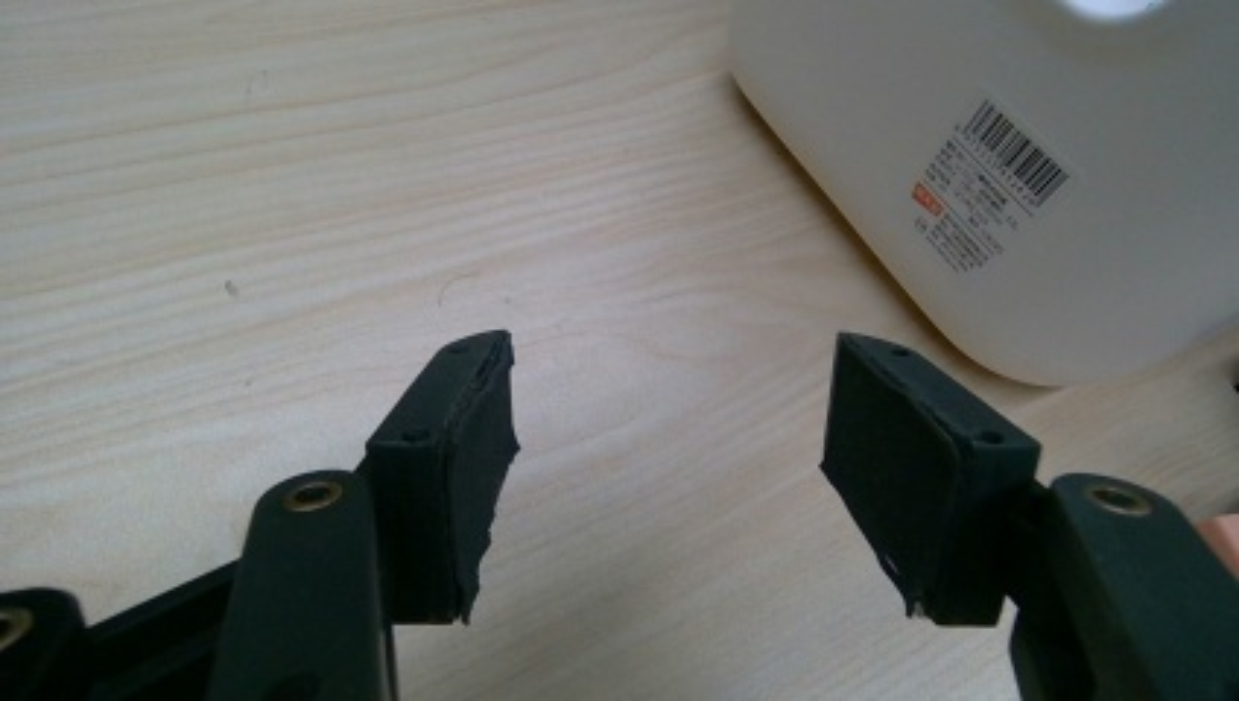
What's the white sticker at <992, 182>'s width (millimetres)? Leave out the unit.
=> 34
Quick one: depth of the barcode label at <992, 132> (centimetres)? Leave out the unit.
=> 13.6
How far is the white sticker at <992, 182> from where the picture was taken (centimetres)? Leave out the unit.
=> 14.0
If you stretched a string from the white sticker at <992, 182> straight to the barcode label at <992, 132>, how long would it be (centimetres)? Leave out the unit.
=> 1.1
